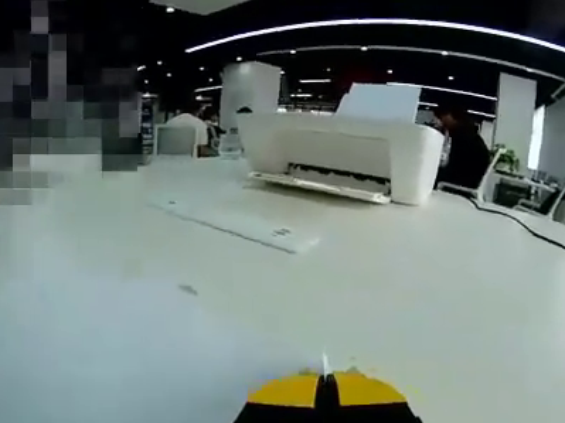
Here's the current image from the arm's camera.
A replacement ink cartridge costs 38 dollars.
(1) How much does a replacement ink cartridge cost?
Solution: A replacement ink cartridge costs 38 dollars.
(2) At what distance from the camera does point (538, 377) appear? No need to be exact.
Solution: 10 cm
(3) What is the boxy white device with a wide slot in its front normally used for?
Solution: Printing documents
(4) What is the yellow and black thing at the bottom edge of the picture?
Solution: The tips of a gripper
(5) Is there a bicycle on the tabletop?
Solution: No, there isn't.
